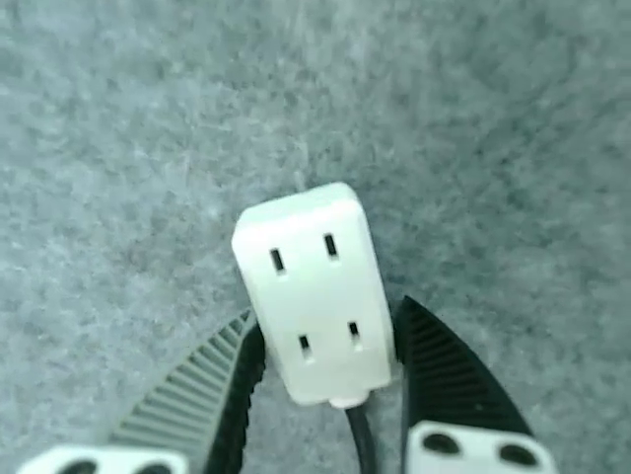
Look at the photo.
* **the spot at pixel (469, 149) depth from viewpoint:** 123 millimetres
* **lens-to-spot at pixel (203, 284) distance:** 140 millimetres
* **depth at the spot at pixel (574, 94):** 116 millimetres
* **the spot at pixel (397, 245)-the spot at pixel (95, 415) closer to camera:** the spot at pixel (397, 245)
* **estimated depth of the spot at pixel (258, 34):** 112 millimetres
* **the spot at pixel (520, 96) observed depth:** 117 millimetres
